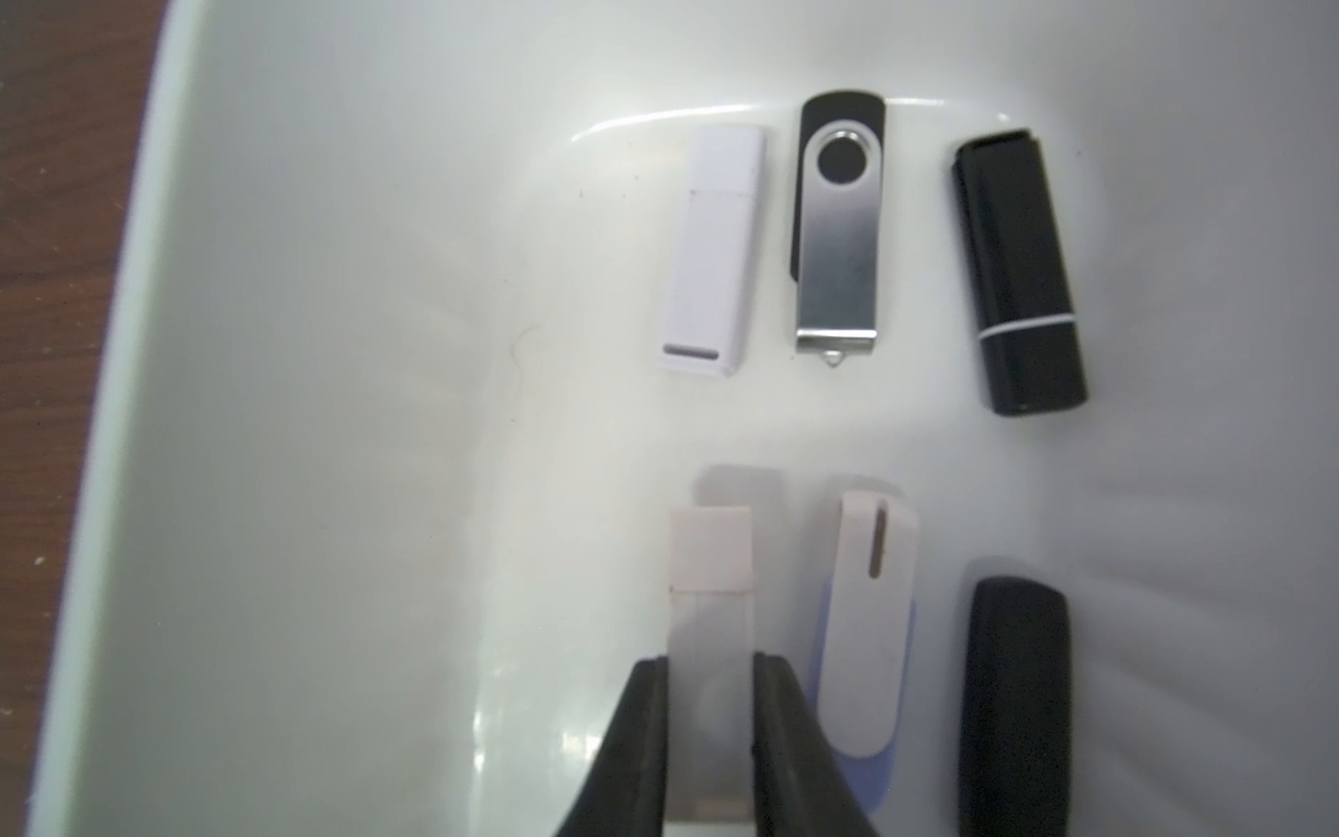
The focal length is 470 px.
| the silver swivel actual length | 6 cm. |
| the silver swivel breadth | 2 cm. |
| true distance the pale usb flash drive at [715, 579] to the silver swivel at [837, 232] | 8 cm. |
